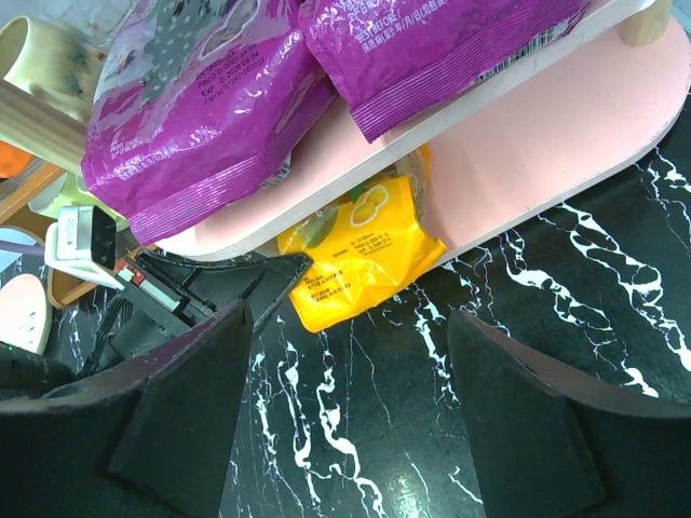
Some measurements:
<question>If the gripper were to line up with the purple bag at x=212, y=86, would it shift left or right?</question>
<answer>Left, no doubt.</answer>
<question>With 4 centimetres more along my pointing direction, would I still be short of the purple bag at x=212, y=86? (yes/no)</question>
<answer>Yes.</answer>
